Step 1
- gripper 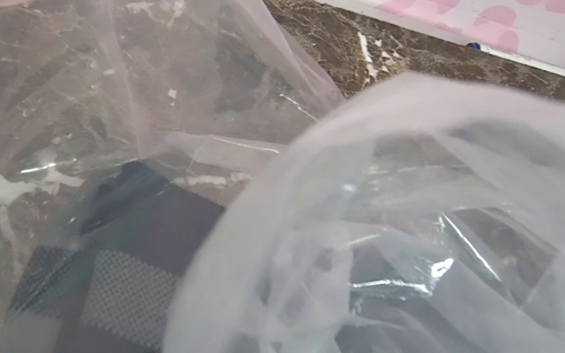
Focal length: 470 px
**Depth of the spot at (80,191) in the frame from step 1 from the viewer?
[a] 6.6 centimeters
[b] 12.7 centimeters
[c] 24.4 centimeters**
[c]

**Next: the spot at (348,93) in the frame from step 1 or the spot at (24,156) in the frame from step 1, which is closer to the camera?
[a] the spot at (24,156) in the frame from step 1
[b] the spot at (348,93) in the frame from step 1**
[a]

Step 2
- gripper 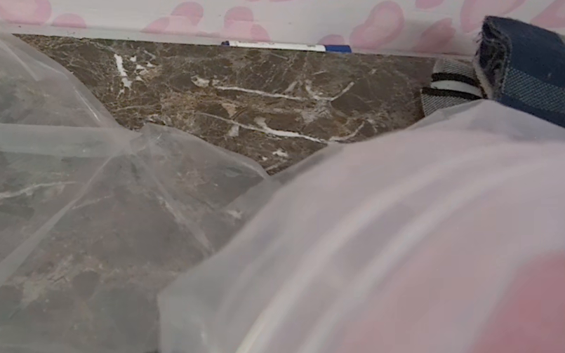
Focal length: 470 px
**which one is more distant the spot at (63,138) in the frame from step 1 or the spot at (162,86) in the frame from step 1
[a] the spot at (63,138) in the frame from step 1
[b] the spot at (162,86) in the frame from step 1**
[b]

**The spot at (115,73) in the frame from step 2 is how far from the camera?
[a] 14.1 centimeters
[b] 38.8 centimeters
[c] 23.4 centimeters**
[b]

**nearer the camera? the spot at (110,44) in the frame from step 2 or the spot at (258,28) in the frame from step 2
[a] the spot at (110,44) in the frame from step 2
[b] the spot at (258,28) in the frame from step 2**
[a]

